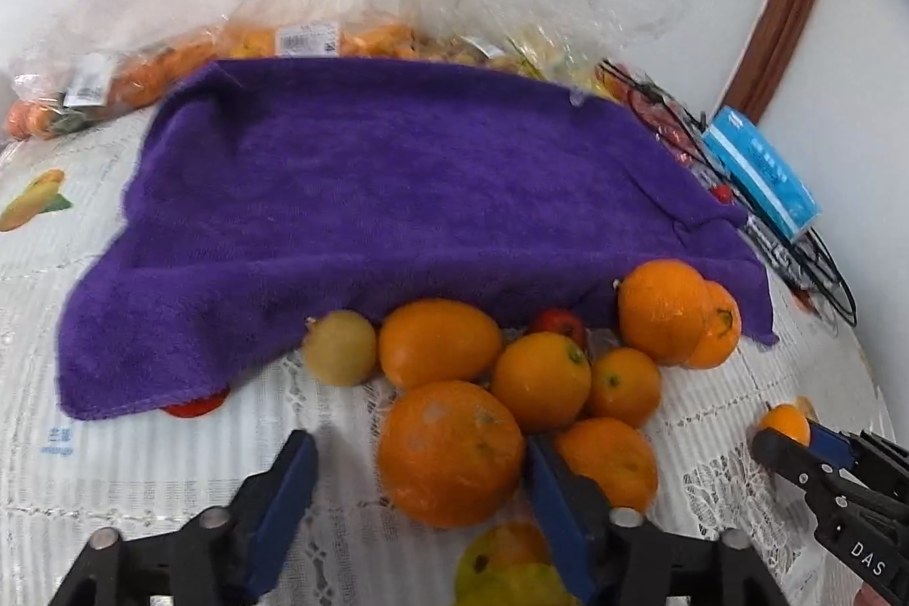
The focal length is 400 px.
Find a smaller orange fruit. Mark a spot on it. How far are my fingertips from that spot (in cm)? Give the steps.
Where the fingertips would meet: pixel (418, 440), depth ~ 13.1 cm
Smaller orange fruit: pixel (540, 379), depth ~ 12.1 cm
Ahead = object depth - fingertip depth = 12.1 - 13.1 = -1.0 cm
Right of the fingertips ~ 3.8 cm
Down from the fingertips ~ -2.1 cm
Distance = sqrt(ahead**2 + right**2 + down**2) = sqrt((-1.0)**2 + 3.8**2 + (-2.1)**2) = 4.5 cm
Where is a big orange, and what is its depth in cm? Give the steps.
Position in the image: (449, 444)
Edge pixels: (380, 436), (521, 472)
Size in the image = sqrt((521 - 380)**2 + (472 - 436)**2) = 146 px
True size ~ 4.0 cm
Depth = focal length * true size / size in the image = 400 * 4.0 / 146 = 11.0 cm
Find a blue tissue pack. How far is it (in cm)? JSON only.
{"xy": [733, 139], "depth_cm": 29.9}
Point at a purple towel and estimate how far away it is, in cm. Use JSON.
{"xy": [288, 193], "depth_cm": 18.2}
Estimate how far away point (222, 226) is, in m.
0.149
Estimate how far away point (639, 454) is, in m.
0.108
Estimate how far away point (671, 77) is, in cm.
42.8
